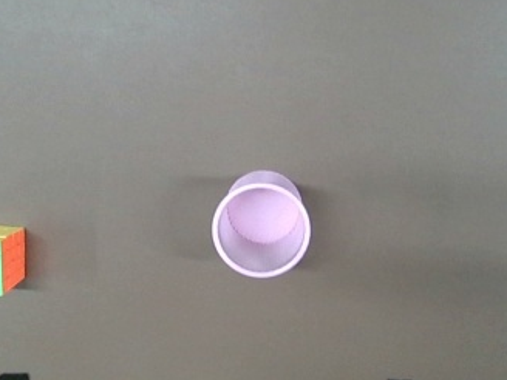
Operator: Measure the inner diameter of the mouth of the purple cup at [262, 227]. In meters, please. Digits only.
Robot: 0.081
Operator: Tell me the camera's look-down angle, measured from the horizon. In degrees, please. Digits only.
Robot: 80
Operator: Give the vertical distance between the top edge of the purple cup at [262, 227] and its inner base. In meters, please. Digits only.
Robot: 0.090
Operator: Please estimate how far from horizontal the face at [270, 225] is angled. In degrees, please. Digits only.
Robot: 5
